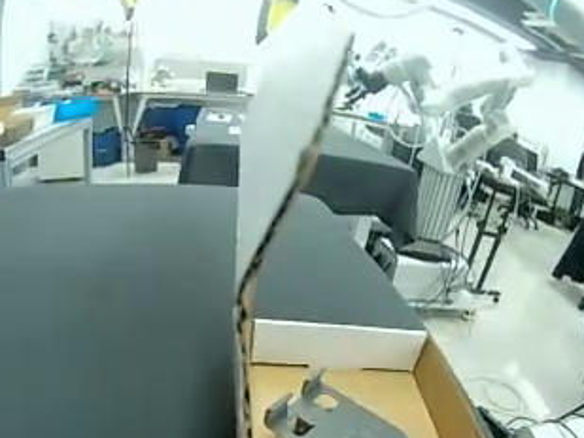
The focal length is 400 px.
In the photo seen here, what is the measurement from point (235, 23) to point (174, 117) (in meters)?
1.352

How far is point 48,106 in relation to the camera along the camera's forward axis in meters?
1.519

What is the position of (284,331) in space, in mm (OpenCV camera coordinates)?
(-5, 84, 290)

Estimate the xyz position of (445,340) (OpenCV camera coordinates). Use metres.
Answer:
(0.735, 0.534, 1.720)

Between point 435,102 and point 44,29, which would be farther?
point 44,29

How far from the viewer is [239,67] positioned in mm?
4316

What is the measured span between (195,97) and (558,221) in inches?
190.56

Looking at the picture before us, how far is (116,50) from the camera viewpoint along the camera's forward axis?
3998 millimetres

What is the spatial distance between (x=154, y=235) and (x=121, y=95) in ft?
12.865

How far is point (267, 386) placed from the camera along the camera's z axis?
27.4 cm

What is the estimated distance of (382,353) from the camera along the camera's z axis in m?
0.300

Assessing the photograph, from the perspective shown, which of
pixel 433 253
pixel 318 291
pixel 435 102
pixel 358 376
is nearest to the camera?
pixel 358 376

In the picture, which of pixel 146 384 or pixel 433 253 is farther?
pixel 433 253

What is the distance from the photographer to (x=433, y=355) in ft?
0.955

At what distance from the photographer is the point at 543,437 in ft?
2.630

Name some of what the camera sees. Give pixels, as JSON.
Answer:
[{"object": "upright lid", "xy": [288, 119]}]

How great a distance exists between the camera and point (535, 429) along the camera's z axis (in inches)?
32.51

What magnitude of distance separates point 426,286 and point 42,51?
15.206ft
